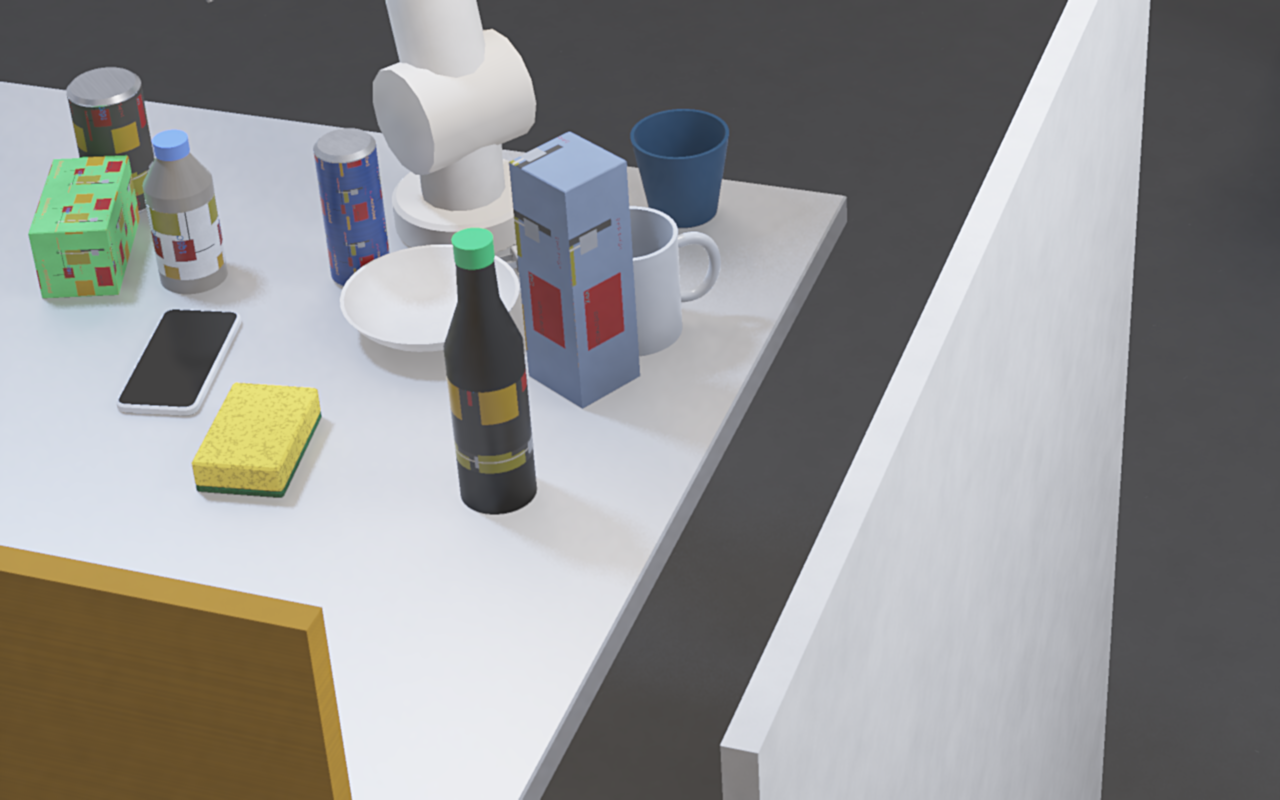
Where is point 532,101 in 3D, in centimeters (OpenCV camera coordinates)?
(-9.3, -25.7, 236.3)

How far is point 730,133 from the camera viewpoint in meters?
3.920

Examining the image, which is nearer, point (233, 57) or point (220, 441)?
point (220, 441)

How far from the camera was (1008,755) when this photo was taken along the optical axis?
2156 mm

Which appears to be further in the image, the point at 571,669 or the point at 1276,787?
the point at 1276,787

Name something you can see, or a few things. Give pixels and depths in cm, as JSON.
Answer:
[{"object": "box", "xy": [575, 268], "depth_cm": 212.9}, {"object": "bowl", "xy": [412, 297], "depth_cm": 234.4}]

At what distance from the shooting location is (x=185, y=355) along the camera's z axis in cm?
228.3

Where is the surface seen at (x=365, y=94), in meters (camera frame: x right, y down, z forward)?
(-0.407, -0.453, 4.069)

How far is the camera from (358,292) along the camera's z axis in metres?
2.323

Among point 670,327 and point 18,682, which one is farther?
point 670,327

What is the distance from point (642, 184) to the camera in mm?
2417

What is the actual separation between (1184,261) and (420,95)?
156.5cm

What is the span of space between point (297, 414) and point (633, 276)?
0.287m

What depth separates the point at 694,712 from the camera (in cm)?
293.2

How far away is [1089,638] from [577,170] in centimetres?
72.2

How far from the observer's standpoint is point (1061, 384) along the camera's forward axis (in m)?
2.122

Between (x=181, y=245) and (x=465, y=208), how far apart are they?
0.247 meters

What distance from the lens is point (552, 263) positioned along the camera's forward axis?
2.143 metres
